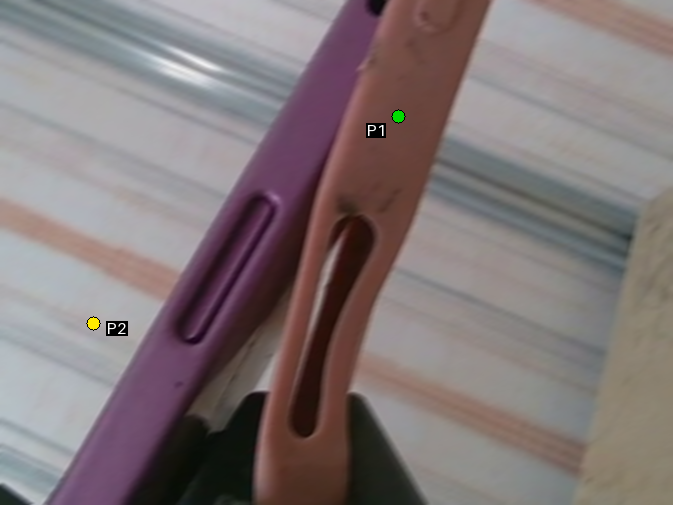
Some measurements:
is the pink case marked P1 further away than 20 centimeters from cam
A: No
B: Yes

A: No

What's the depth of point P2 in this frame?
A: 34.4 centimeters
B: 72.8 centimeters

B: 72.8 centimeters

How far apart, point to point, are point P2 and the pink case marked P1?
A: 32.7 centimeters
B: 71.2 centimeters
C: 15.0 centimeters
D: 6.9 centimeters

B: 71.2 centimeters

